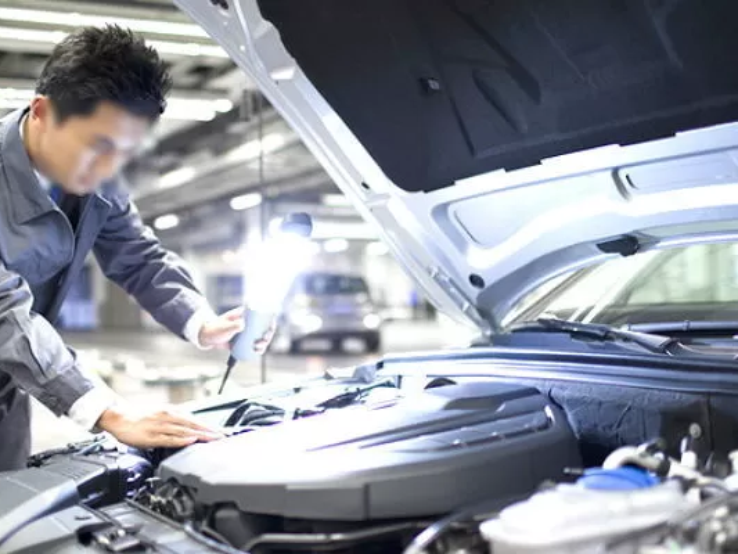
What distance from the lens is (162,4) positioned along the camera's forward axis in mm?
4044

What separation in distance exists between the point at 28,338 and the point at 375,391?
728mm

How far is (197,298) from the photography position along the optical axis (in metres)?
2.17

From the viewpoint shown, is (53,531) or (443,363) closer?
(53,531)

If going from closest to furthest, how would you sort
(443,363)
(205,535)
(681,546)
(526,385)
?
(681,546), (205,535), (526,385), (443,363)

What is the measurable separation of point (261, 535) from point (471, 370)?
0.78 metres

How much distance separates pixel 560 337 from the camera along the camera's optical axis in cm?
203

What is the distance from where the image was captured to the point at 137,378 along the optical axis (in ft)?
21.5

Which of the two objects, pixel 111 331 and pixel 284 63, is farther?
pixel 111 331

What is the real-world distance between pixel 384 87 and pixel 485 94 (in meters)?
0.22

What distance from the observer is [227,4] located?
174 cm

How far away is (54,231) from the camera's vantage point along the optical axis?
5.90 feet

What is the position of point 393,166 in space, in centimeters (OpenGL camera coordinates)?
(6, 26, -199)

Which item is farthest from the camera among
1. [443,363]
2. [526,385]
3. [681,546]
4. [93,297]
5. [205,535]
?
[93,297]

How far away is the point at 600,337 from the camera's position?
6.28ft

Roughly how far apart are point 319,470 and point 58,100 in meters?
0.94

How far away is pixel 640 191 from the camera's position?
1.78m

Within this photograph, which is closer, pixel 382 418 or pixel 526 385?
pixel 382 418

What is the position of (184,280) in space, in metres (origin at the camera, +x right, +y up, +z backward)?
(-0.48, -0.01, -2.22)

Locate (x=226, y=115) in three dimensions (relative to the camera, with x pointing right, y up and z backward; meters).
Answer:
(-0.93, 1.05, -5.49)

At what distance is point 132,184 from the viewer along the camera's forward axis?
504cm

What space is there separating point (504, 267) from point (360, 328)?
9.30 meters

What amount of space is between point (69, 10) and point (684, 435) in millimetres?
3438
